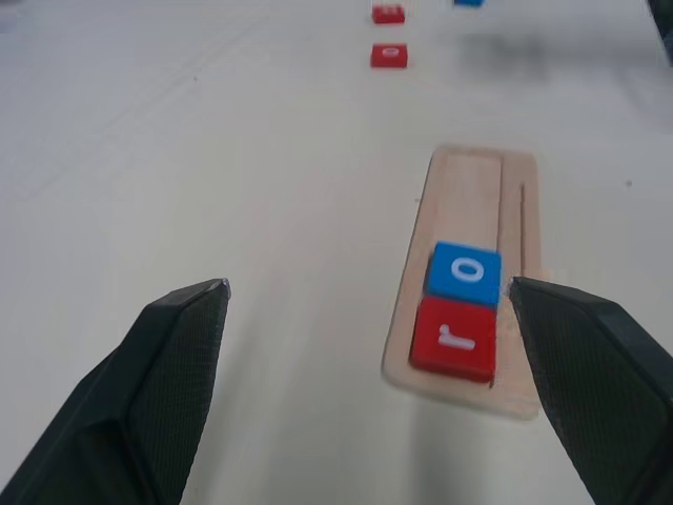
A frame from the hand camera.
Question: What's the distance to the point at 369,363 from the camera position?
Answer: approx. 17 cm

Question: Can you tell how far the point at 634,184 is from the camera?
Answer: approx. 23 cm

Question: does the point at 341,391 exceed 40 cm in distance from the camera
Yes or no?
Answer: no

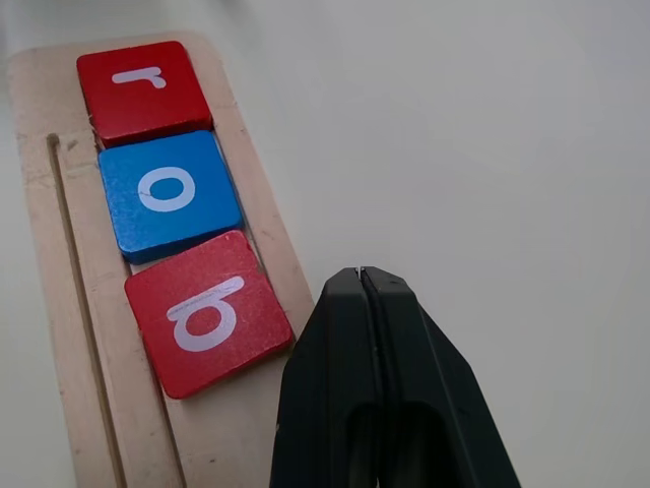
Question: What's the distance to the point at 187,229 from the camera position?
Answer: approx. 10 cm

Question: Can you tell how far the point at 430,361 is from the camera?
Answer: approx. 6 cm

Question: does the point at 188,244 exceed 20 cm in distance from the camera
Yes or no?
Answer: no

